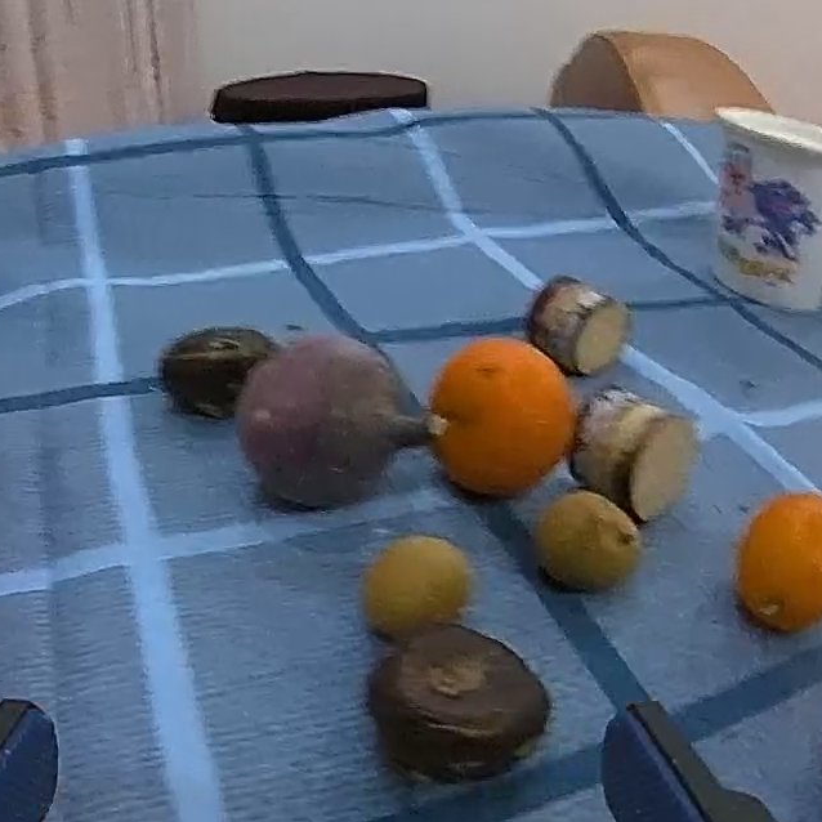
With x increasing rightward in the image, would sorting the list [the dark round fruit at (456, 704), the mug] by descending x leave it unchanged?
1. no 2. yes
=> 1
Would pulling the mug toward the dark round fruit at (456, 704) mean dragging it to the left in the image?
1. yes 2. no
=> 1
